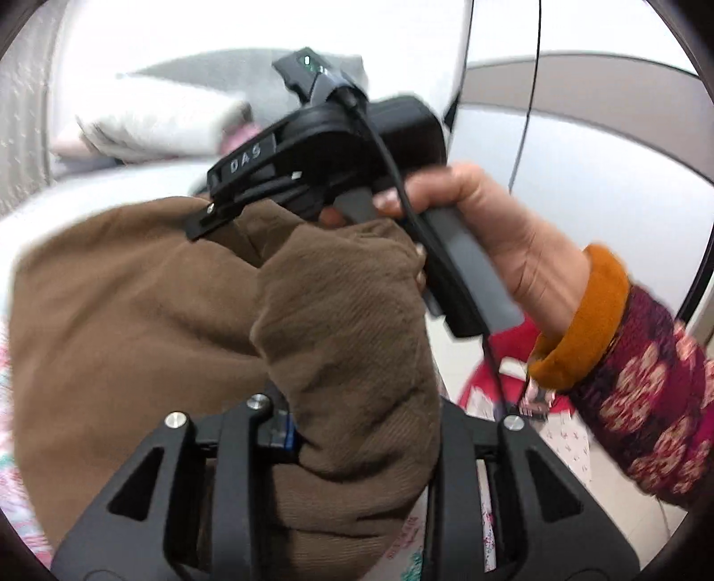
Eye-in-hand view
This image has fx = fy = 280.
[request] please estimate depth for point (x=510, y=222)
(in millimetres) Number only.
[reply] 138
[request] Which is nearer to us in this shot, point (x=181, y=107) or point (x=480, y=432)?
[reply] point (x=480, y=432)
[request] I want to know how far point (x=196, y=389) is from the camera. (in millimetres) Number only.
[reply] 114
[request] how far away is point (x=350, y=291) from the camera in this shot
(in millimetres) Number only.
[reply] 73
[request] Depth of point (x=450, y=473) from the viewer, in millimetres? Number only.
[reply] 56
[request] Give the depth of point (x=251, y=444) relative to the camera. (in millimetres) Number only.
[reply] 65
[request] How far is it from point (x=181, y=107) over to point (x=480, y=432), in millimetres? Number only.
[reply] 1429
